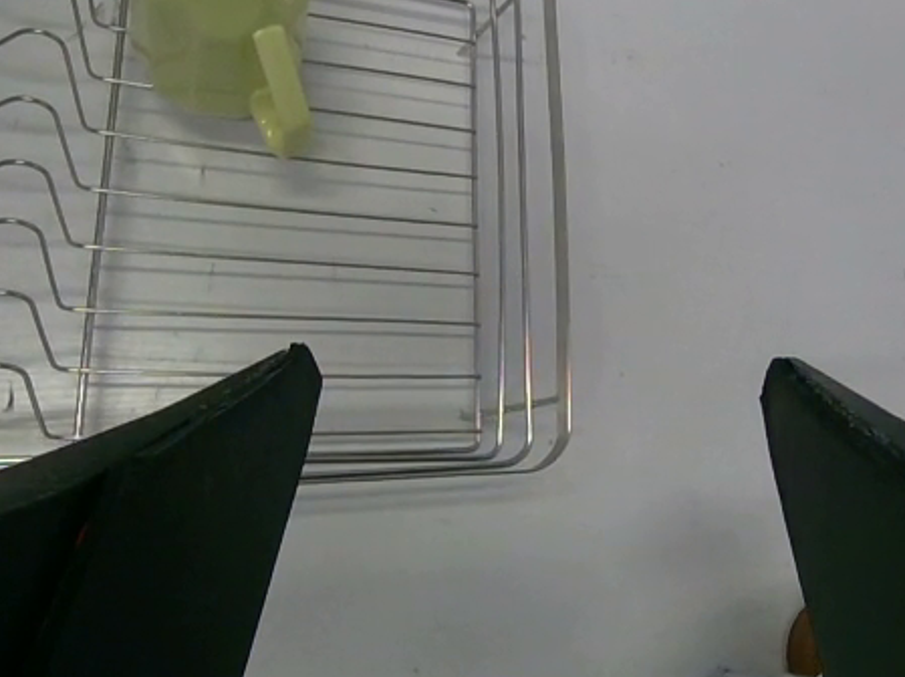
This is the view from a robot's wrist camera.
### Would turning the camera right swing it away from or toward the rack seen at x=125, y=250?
away from

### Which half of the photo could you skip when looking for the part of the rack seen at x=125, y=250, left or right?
right

